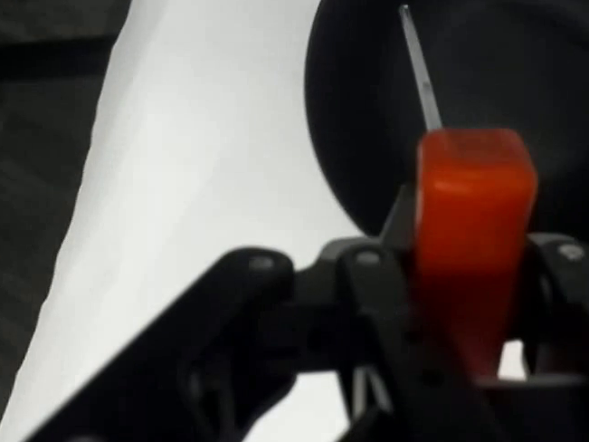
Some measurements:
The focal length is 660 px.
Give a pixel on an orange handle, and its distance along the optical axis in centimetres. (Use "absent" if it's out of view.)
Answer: [476, 194], 12.0 cm
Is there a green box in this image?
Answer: No
